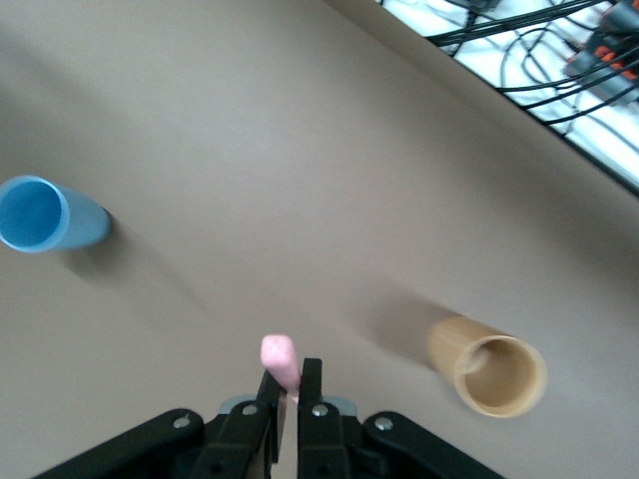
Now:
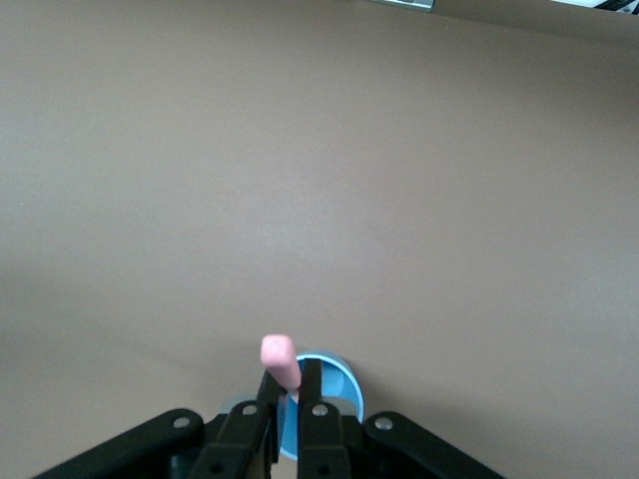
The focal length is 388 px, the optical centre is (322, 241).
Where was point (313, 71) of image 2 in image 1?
out of view
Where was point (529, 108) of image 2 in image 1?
[332, 88]
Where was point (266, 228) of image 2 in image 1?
[95, 95]
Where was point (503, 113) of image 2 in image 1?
[311, 83]
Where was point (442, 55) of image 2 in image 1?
[288, 18]
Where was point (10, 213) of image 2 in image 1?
out of view
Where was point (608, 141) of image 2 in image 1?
[376, 138]
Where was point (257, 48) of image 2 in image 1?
out of view
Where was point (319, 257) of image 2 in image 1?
[124, 134]
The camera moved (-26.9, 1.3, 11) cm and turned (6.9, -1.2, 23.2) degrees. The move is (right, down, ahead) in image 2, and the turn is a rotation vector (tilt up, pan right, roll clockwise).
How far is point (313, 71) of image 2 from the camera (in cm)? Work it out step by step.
In image 1: out of view, so can't triangulate
Depth ≈ 43.8 cm
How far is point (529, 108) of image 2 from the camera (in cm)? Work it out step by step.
In image 1: (332, 88)
Lens distortion: small
Without the rotation = (332, 88) rotated by (-6.9, 1.2, -23.2) degrees = (290, 145)
Disparity in x = 290 - 529 = -239 px
Pixels from centre = 290 - 322 = -32 px
Depth = (focal length * move right - pixels from centre * move ahead) / disparity = (388 * (-26.9) - (-32) * 11) / (-239) = (-10437.2 - (-352)) / (-239) = -10085.2 / (-239) = 42.2 cm
